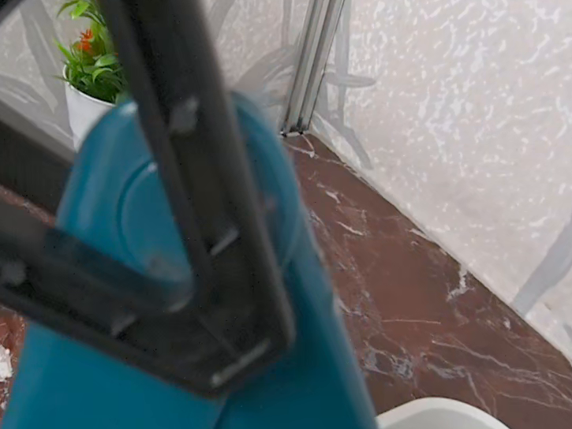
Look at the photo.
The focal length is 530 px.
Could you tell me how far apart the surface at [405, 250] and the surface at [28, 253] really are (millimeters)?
571
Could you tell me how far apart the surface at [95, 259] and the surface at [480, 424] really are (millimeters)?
348
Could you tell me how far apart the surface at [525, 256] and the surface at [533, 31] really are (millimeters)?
203
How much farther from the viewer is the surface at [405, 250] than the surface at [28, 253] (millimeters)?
549
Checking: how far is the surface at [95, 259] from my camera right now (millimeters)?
63
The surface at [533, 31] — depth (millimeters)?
558
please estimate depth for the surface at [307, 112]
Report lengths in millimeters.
805
